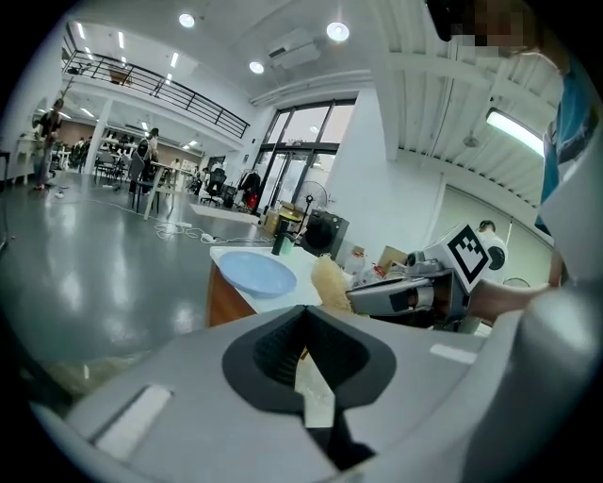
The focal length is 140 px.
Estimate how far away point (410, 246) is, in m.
2.263
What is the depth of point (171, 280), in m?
0.776
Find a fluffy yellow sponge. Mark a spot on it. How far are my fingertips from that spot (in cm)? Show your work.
Where the fingertips would meet: at (312, 303), depth ~ 11.0 cm
Fluffy yellow sponge: at (330, 283), depth ~ 15.4 cm
Ahead = object depth - fingertip depth = 15.4 - 11.0 = 4.4 cm
Right of the fingertips ~ 2.3 cm
Down from the fingertips ~ -0.3 cm
Distance = sqrt(ahead**2 + right**2 + down**2) = sqrt(4.4**2 + 2.3**2 + (-0.3)**2) = 5.0 cm
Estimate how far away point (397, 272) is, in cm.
188.1
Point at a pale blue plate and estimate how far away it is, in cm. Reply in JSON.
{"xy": [252, 274], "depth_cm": 44.6}
